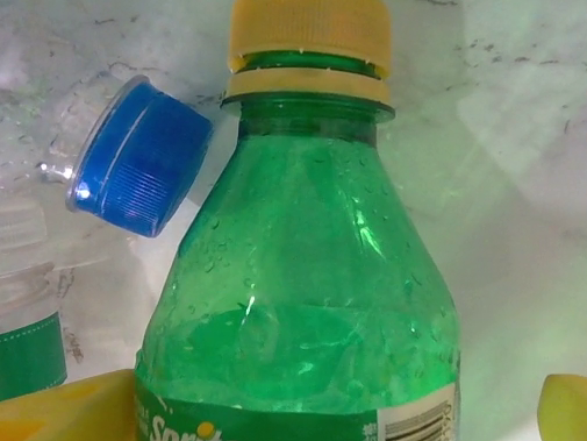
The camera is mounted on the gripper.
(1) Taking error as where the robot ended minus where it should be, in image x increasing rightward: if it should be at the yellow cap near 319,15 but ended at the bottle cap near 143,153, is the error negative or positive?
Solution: negative
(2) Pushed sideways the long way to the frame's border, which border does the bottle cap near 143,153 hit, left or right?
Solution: right
